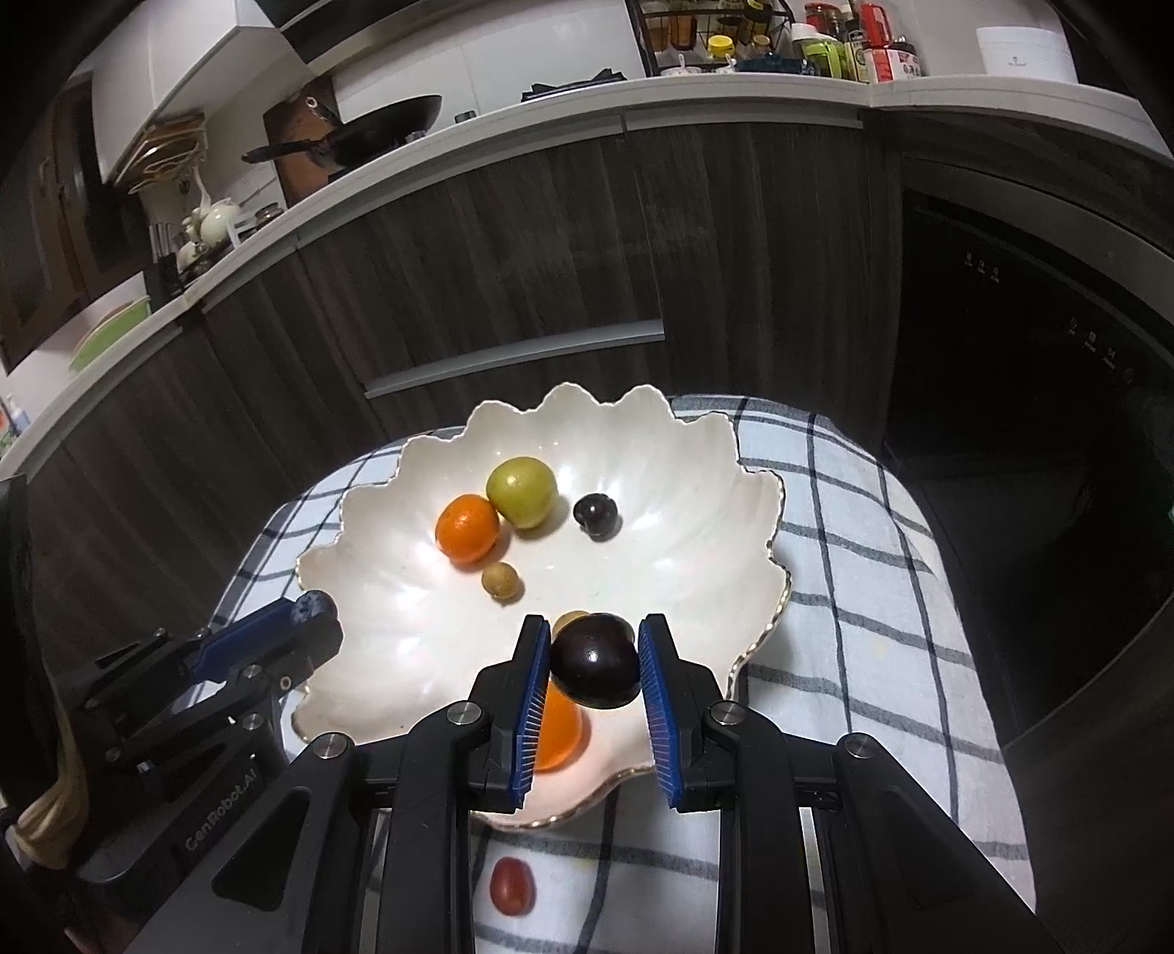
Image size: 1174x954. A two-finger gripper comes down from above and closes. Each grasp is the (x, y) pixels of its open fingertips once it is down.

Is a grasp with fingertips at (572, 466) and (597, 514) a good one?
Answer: No

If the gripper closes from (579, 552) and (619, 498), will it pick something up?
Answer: Yes

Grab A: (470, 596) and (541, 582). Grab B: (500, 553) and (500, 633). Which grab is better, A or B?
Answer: A

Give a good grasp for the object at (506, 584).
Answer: [[462, 620], [546, 558]]

